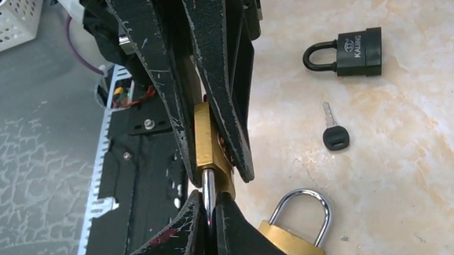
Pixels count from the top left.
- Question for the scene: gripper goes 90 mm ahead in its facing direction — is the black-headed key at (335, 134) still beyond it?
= Yes.
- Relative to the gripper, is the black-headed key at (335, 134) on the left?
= No.
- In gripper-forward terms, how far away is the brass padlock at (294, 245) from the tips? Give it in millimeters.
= 57
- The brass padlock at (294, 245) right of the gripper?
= Yes.
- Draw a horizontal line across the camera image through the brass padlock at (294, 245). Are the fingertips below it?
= No.
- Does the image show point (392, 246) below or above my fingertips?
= Below.
